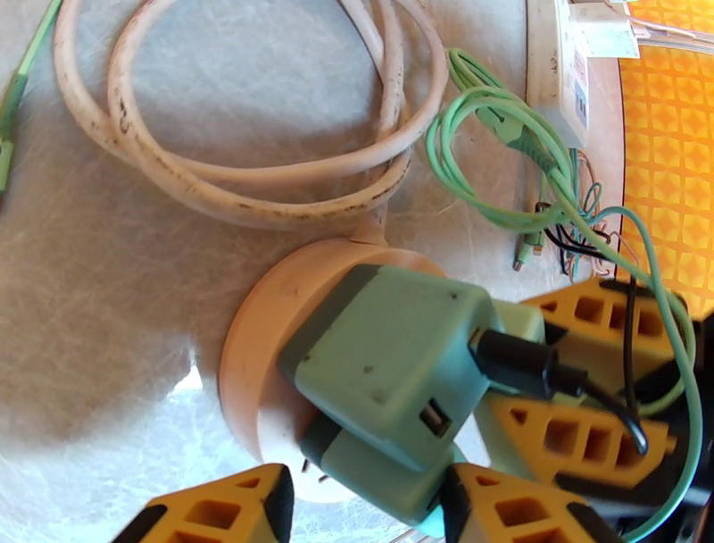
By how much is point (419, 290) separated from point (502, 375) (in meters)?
0.028

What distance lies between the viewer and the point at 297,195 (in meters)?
0.126

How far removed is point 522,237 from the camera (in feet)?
0.819

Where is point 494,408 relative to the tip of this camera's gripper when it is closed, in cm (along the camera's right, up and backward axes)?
(3.7, 1.3, -1.1)

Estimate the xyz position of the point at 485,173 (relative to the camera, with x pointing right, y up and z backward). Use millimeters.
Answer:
(72, 65, -202)

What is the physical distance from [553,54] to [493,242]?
0.496 ft

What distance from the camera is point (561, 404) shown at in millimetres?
102

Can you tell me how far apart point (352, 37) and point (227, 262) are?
0.099 metres

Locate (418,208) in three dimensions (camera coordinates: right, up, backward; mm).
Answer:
(26, 36, -170)

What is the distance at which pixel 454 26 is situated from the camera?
0.161 m

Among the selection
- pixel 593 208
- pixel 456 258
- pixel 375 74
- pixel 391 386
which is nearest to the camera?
pixel 391 386

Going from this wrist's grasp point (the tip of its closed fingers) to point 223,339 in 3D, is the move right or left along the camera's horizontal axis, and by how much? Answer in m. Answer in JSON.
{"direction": "left", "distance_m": 0.048}

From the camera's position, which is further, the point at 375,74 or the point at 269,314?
the point at 375,74

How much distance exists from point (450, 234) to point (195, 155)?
133 mm

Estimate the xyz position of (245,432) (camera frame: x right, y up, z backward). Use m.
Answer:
(-0.036, -0.045, -0.106)

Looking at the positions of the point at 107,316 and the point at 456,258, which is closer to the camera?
the point at 107,316

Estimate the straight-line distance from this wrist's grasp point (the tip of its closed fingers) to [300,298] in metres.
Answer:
0.051

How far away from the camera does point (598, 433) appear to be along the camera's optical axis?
0.085 meters

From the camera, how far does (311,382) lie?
0.085 m

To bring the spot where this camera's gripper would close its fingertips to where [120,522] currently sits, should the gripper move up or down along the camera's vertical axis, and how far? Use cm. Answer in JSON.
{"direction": "down", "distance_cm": 4.1}

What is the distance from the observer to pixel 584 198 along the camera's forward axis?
343 millimetres

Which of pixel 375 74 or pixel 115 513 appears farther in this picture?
pixel 375 74

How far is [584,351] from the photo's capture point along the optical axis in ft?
0.351

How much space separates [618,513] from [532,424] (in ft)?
0.141

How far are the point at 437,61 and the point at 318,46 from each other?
5.2cm

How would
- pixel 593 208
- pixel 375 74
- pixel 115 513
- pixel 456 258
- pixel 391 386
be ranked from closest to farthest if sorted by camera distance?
pixel 391 386
pixel 115 513
pixel 375 74
pixel 456 258
pixel 593 208

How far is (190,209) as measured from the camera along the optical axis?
10.2 cm
